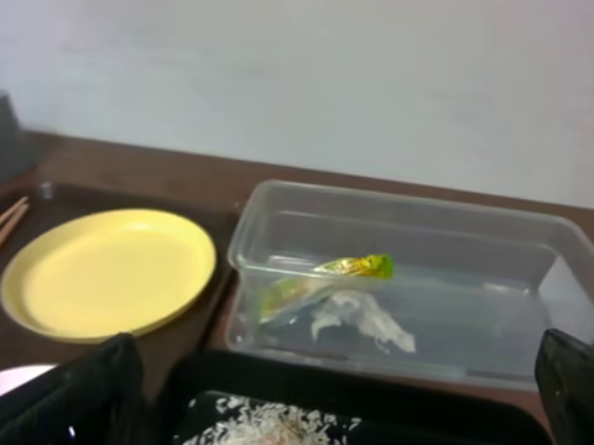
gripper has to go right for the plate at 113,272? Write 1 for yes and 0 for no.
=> 0
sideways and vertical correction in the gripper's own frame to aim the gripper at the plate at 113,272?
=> Left 21.9 centimetres and down 14.2 centimetres.
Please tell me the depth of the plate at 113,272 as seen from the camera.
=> 40.0 centimetres.
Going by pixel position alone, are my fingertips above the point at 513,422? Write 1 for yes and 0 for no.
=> 1.
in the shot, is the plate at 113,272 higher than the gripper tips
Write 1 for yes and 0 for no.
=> 1.
